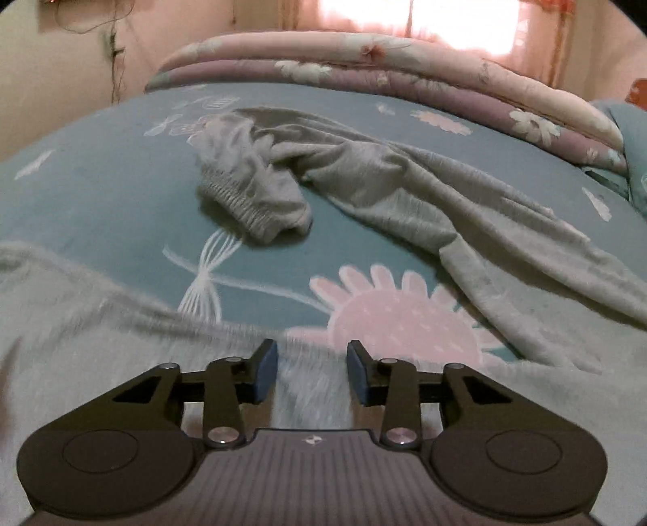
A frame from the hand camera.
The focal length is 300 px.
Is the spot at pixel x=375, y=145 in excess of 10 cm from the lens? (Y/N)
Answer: Y
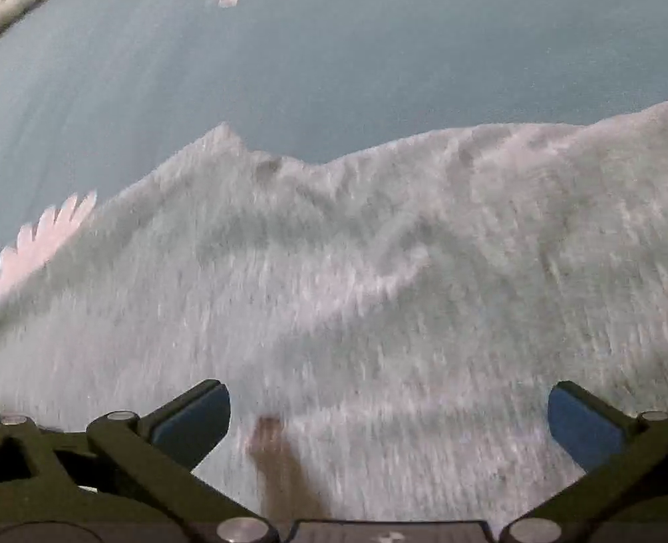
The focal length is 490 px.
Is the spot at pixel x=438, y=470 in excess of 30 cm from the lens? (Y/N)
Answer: N
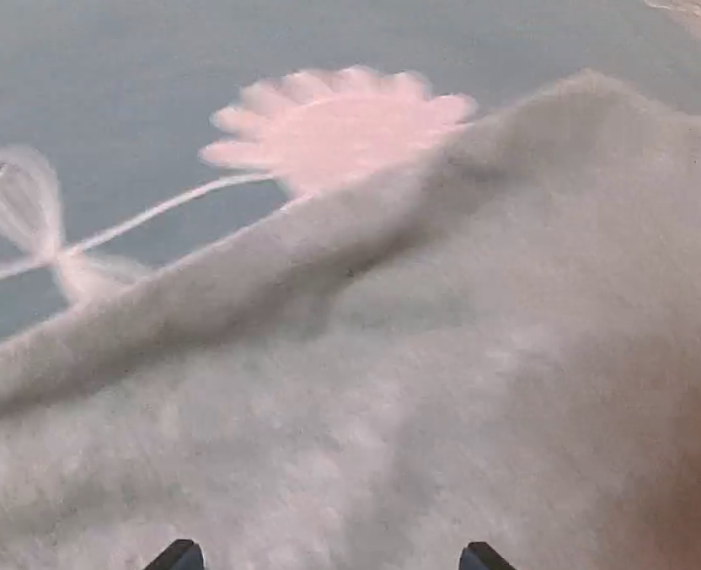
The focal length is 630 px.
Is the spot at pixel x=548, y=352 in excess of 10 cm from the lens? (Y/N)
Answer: Y
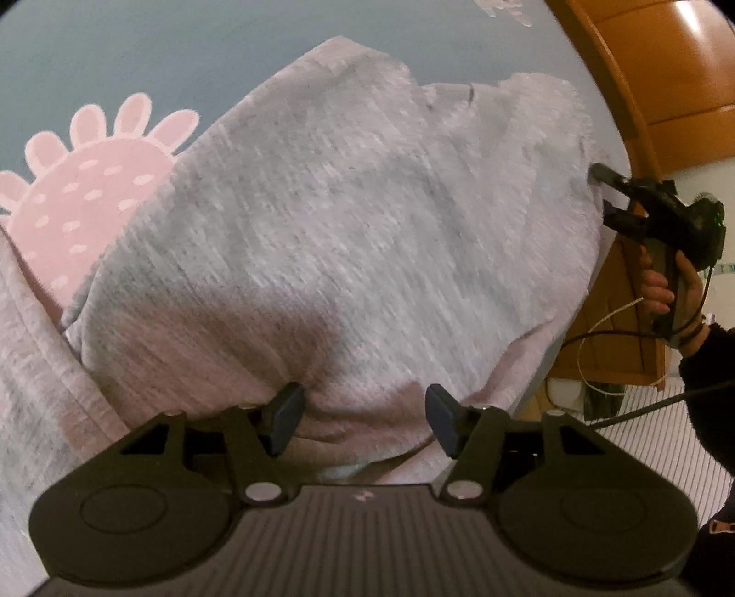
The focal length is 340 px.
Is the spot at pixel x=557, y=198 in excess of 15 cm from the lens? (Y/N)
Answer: Y
